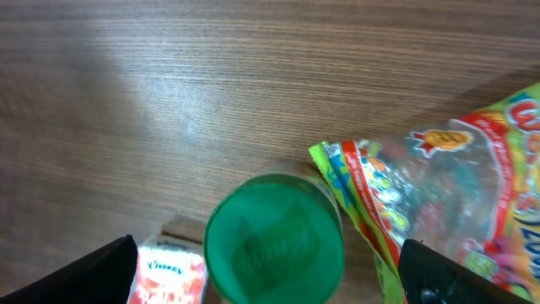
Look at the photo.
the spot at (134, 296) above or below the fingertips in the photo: below
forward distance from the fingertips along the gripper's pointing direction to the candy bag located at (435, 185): 6.2 centimeters
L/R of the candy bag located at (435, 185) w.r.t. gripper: right
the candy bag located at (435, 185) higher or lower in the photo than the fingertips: higher
